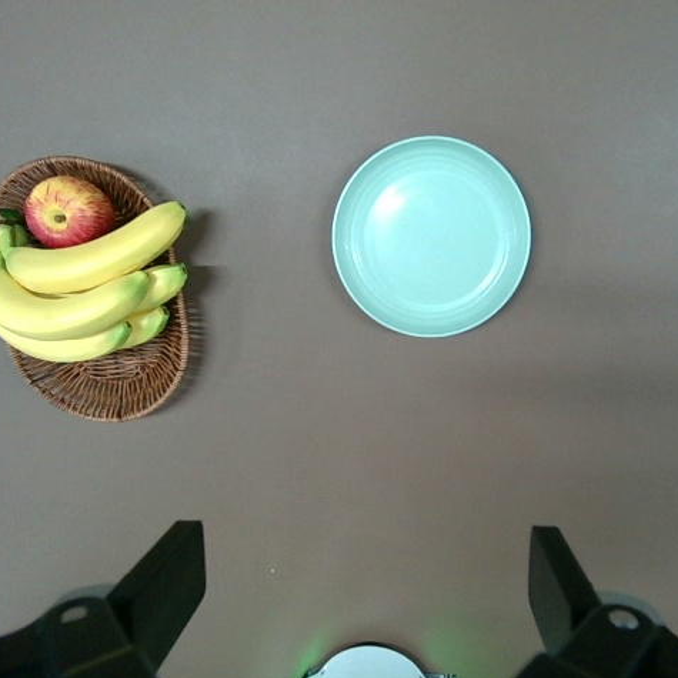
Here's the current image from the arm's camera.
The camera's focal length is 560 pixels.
Before approaching the plate seen at (431, 229), the arm must first move 4.0 cm to the right and 14.9 cm up.
Depth-wise, along the approach, the plate seen at (431, 229) lies in front of the fingers by 42.2 cm.
